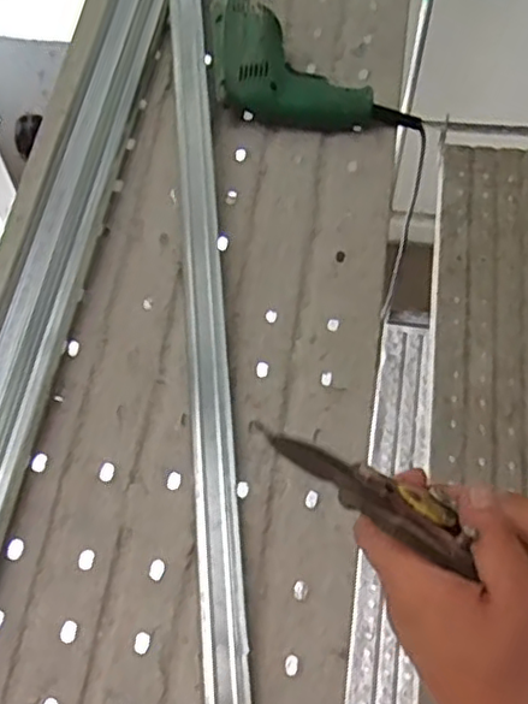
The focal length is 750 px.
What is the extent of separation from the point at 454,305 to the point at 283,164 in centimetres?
90.9

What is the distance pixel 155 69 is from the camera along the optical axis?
0.90m

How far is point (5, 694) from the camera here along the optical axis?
0.56m

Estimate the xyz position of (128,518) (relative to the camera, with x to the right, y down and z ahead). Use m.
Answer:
(-0.118, 0.144, 0.637)

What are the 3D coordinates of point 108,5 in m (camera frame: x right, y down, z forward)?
(-0.185, -0.410, 0.938)

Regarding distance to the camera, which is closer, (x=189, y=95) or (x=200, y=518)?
(x=200, y=518)

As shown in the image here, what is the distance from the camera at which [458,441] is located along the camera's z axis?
5.037ft

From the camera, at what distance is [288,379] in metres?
0.71

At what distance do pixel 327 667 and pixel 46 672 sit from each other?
224 mm

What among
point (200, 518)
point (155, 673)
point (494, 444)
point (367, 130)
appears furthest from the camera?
point (494, 444)

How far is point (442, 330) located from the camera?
1.63 m

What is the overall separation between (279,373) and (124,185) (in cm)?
28.4

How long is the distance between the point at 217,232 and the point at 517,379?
1.00 metres

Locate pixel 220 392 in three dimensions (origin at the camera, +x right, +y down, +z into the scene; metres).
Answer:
(-0.040, 0.039, 0.691)

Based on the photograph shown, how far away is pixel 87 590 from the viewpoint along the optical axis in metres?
0.60

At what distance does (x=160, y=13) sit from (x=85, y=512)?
599mm

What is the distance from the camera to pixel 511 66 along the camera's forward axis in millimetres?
1743

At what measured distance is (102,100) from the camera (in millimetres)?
878

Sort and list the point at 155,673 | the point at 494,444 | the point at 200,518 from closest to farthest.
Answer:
the point at 155,673 → the point at 200,518 → the point at 494,444

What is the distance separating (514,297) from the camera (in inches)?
65.90

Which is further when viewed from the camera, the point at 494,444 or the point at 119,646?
the point at 494,444

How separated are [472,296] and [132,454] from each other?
1.17 meters

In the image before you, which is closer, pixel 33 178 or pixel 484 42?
pixel 33 178
